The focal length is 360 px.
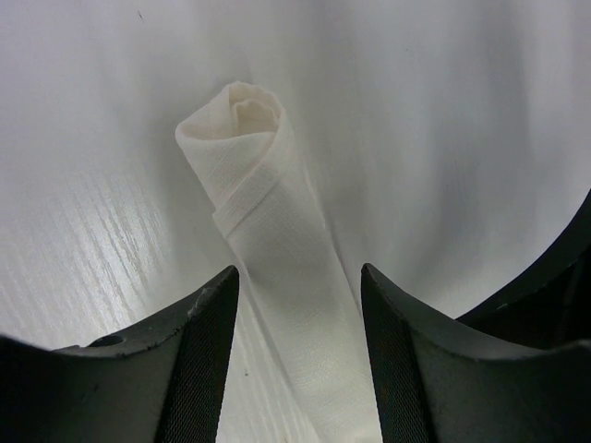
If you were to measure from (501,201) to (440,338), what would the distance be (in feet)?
0.569

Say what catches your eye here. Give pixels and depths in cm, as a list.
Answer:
- rolled napkin (278, 250): 16.7 cm

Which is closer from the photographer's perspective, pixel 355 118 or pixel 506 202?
pixel 355 118

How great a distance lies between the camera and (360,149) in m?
0.183

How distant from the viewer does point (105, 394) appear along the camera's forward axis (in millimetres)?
51

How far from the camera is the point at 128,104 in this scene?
0.488 feet

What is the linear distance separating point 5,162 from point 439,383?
16.8cm

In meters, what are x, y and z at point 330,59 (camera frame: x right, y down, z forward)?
(0.014, -0.077, 0.169)

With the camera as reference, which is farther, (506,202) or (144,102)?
(506,202)

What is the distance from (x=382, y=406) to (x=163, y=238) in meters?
0.114

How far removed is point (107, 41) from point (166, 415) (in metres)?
0.141

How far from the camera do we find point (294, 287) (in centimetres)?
17.4

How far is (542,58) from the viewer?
8.06 inches

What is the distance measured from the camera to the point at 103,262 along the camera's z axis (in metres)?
0.159

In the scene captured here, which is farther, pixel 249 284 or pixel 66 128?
pixel 249 284

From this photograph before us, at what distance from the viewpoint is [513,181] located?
21.7 centimetres

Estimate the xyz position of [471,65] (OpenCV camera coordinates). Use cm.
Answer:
(9.1, -8.4, 19.2)

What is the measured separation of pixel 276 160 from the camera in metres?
0.152
